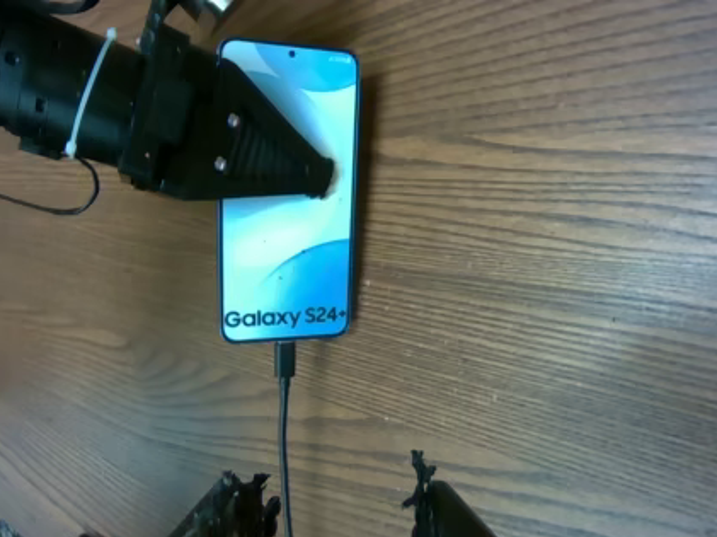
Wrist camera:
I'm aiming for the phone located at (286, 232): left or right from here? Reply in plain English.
The phone located at (286, 232) lies to the gripper's left.
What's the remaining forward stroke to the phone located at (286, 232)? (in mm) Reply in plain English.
Only counting the approach direction, the phone located at (286, 232) is forward of the fingertip plane by 221 millimetres.
